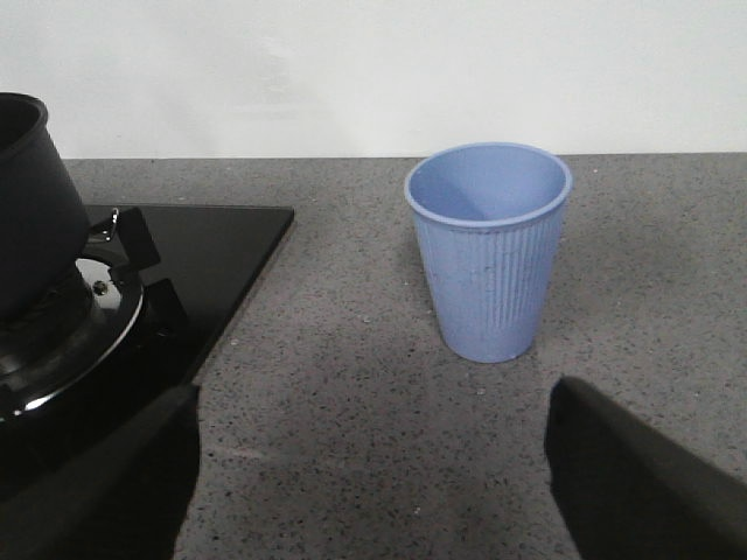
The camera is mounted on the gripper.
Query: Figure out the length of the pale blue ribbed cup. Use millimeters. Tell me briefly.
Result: Taking its longest dimension, the pale blue ribbed cup measures about 120 millimetres.
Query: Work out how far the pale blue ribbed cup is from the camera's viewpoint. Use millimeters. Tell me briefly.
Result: The distance between the lens and the pale blue ribbed cup is 334 millimetres.
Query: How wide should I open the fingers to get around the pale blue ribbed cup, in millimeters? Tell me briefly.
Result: The pale blue ribbed cup measures 71 millimetres across.
